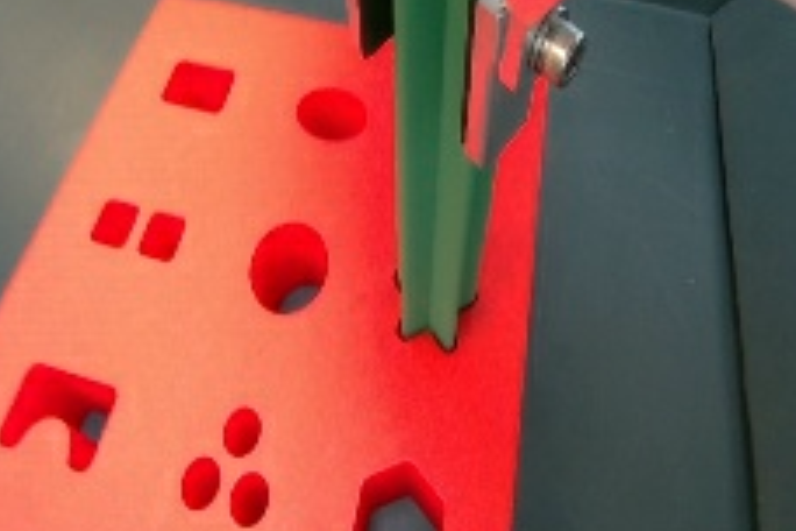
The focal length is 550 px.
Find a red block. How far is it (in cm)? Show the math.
Pixel: (197, 396)
Endpoints: (3, 299), (525, 344)
Apparent size = sqrt((525 - 3)**2 + (344 - 299)**2) = 524 px
Real size ~ 23.2 cm
Depth = focal length * real size / apparent size = 550 * 23.2 / 524 = 24.4 cm
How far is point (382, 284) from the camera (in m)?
0.246
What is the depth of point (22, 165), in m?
0.331
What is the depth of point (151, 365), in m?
0.229
